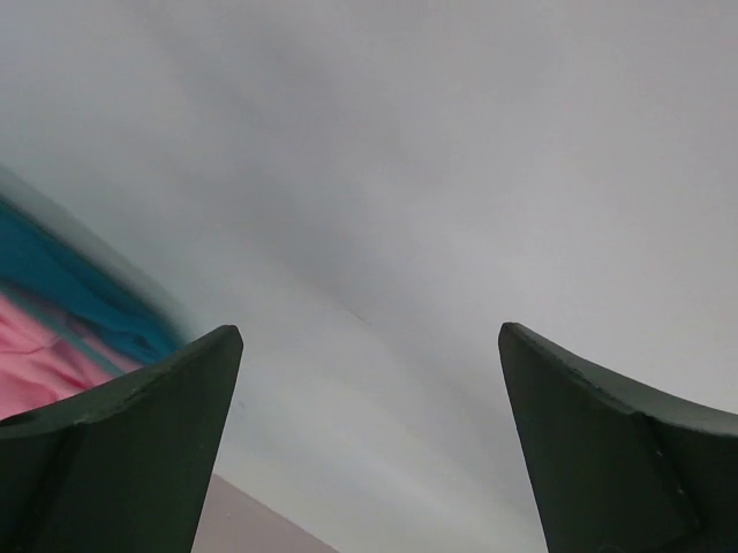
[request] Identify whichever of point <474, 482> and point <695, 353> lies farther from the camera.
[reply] Point <474, 482>.
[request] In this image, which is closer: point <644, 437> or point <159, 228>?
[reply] Point <644, 437>.
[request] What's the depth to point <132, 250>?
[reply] 29.8 centimetres.
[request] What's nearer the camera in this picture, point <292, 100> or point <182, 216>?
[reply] Point <292, 100>.
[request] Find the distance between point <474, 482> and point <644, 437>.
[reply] 31.1 centimetres.
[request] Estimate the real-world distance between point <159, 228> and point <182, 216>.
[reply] 2.1 centimetres.
